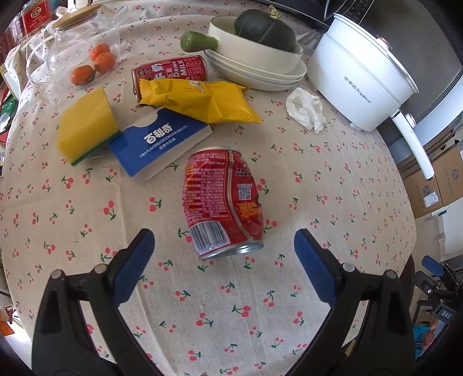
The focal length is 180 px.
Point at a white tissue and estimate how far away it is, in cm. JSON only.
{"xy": [304, 107], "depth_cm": 21.8}
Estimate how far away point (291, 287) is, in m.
0.142
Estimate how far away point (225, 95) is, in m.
0.177
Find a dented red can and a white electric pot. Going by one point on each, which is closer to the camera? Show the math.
Dented red can: pixel (222, 209), depth: about 12.2 cm
White electric pot: pixel (352, 67), depth: about 18.9 cm
Compare the depths: 12.2 < 18.9
Answer: dented red can
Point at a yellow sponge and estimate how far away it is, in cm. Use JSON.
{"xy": [87, 124], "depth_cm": 11.3}
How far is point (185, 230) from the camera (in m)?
0.147
